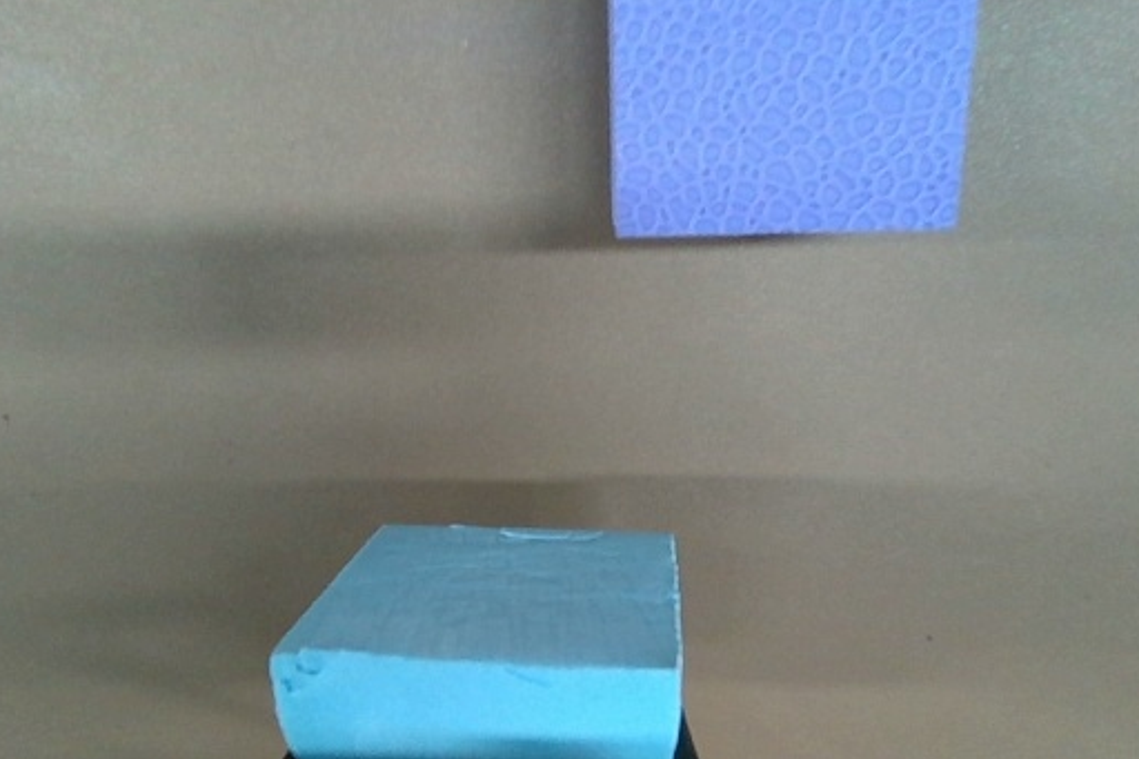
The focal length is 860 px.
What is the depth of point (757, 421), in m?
0.216
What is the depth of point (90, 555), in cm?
24.0
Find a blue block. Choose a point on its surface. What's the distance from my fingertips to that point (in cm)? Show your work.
Where the fingertips would meet: pixel (498, 755), depth ≈ 16.4 cm
Blue block: pixel (795, 38), depth ≈ 13.0 cm
Ahead = object depth - fingertip depth = 13.0 - 16.4 = -3.4 cm
Right of the fingertips ≈ 4.7 cm
Down from the fingertips ≈ -12.1 cm
Distance = √(ahead² + right² + down²) = √((-3.4)² + 4.7² + (-12.1)²) = 13.4 cm
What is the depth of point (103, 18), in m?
0.196
